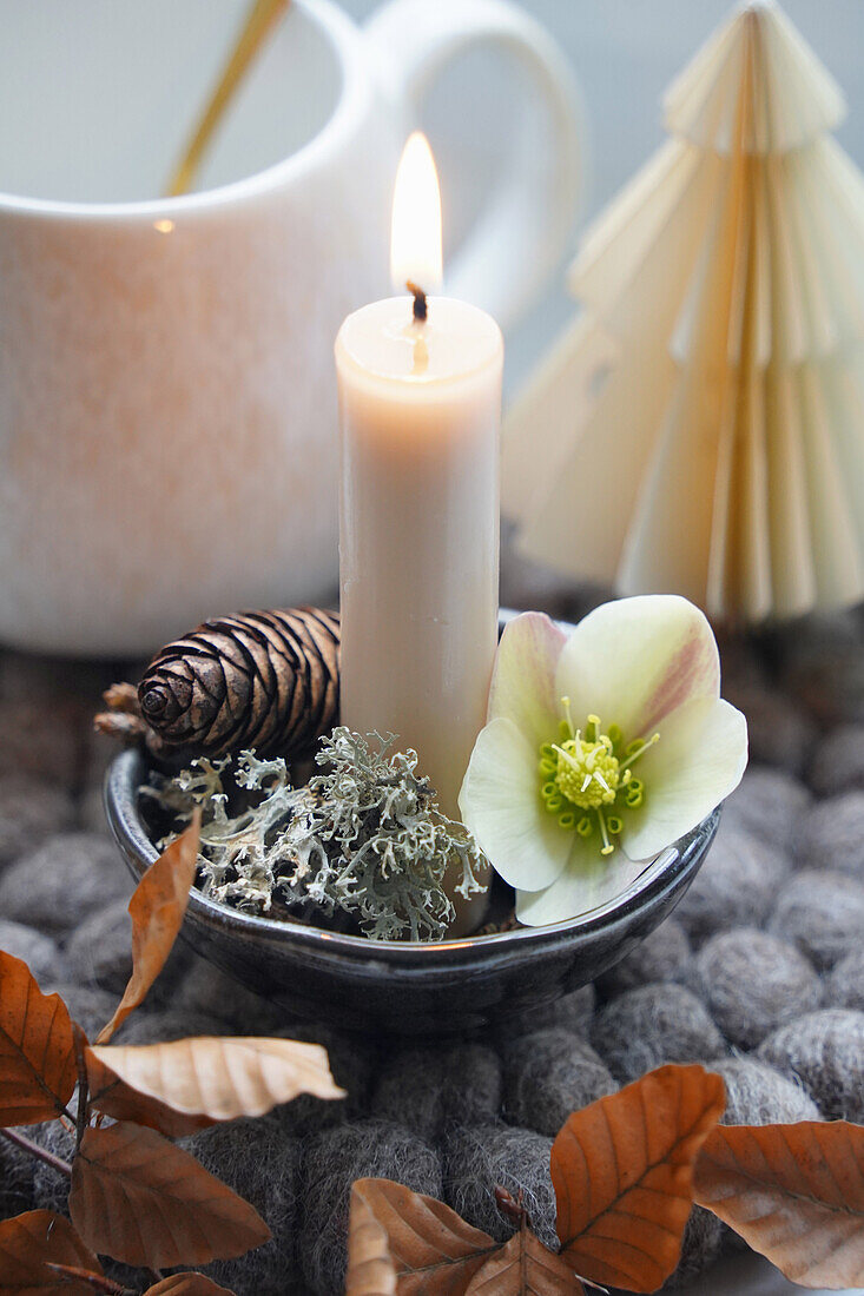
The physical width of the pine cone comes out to 1.9 cm.
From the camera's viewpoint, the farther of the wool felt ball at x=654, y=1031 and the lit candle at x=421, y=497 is the wool felt ball.
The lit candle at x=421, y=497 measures 1.9 cm across.
